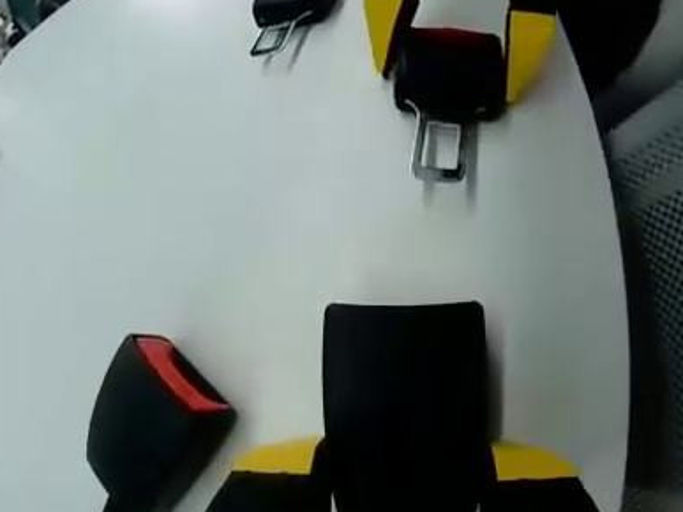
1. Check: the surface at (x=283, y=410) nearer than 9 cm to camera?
No.
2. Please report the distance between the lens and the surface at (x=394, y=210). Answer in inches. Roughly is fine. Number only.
6
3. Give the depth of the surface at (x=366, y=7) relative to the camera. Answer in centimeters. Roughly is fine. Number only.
15
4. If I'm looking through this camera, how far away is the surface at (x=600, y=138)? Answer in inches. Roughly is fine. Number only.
6
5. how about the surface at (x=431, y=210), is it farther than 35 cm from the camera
No.
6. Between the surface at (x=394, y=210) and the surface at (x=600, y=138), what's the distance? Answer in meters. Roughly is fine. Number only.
0.12
